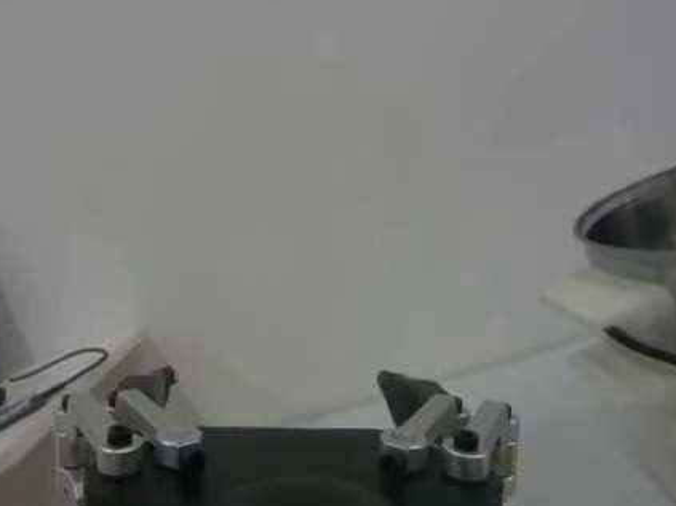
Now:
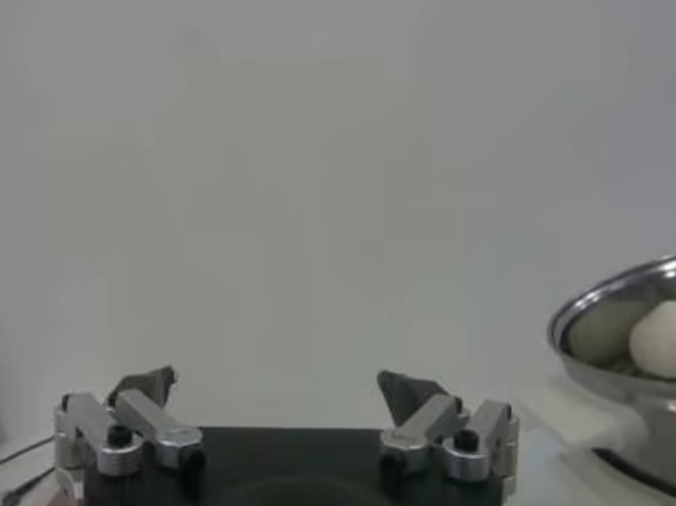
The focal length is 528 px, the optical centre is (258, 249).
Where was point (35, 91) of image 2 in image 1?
[49, 8]
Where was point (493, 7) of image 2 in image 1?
out of view
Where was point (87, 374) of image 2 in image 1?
[107, 295]
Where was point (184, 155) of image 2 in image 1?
[201, 72]
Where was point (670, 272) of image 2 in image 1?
out of view
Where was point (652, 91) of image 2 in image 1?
out of view
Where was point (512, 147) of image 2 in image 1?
[542, 57]
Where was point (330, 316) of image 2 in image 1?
[348, 236]
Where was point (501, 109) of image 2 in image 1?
[532, 16]
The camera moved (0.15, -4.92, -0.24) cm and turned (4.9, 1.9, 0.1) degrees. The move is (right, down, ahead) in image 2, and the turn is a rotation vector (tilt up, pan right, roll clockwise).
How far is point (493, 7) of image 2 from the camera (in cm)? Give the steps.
Match in image 1: out of view, so can't triangulate
Depth ≈ 64.9 cm
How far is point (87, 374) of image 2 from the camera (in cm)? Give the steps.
Match in image 1: (107, 295)
Lens distortion: small
Without the rotation = (107, 295) rotated by (-4.9, -1.9, -0.1) degrees = (86, 342)
Parallax in y = 342 − 374 = -32 px
Pixels from centre = 342 − 249 = 93 px
Depth = (focal length × move down − pixels from centre × move ahead) / parallax = (528 × (-4.92) − 93 × (-0.24)) / (-32) = (-2597.76 − (-22.32)) / (-32) = -2575.44 / (-32) = 80.5 cm
